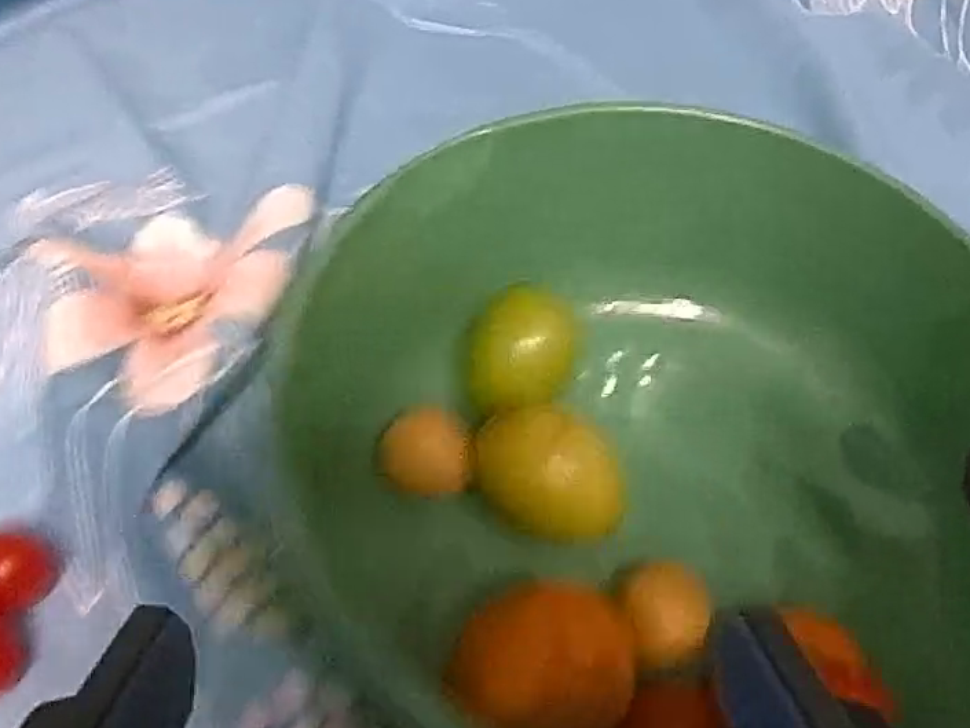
Q1. How broad is the yellow fruit seen at <551, 478>?
A) 40 millimeters B) 71 millimeters C) 22 millimeters D) 12 millimeters
A1. A

Q2. Check which of the green bowl seen at <795, 361> and the red cherry tomato seen at <8, 571> is farther from the camera.
A) the green bowl B) the red cherry tomato
A2. A

